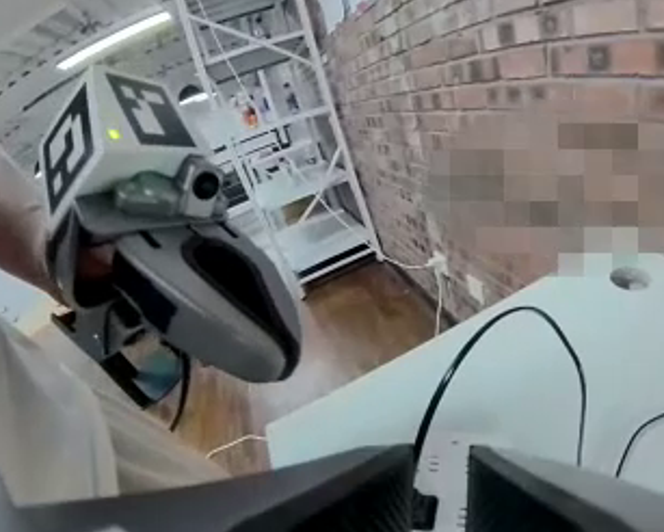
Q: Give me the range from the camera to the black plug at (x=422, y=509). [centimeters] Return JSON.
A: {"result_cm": 19.6}
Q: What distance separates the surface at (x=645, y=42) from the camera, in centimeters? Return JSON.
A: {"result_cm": 24.2}
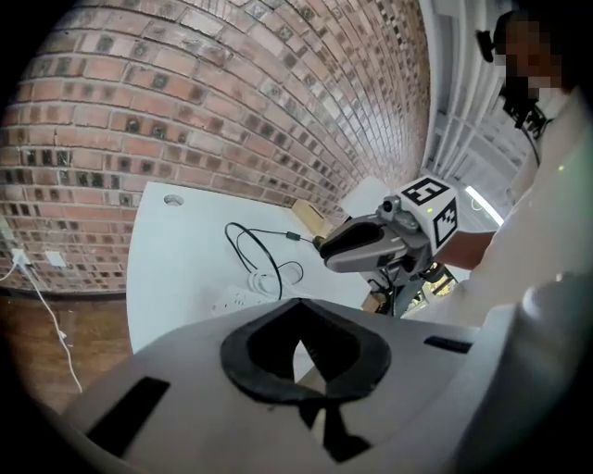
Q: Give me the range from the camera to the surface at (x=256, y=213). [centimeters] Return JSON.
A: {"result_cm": 54.4}
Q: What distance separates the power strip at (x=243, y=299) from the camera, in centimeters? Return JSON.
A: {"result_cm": 22.5}
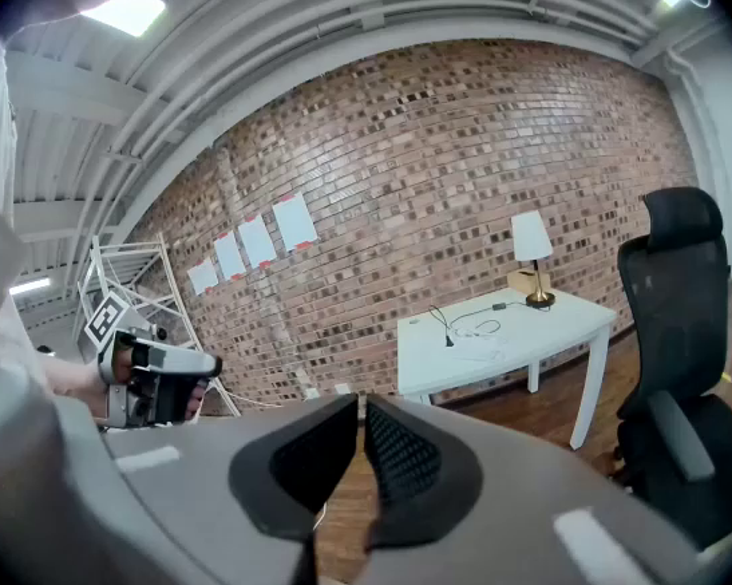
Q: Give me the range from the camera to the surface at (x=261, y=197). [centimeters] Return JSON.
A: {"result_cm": 111.1}
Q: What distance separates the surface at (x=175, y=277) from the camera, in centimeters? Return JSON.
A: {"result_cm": 134.7}
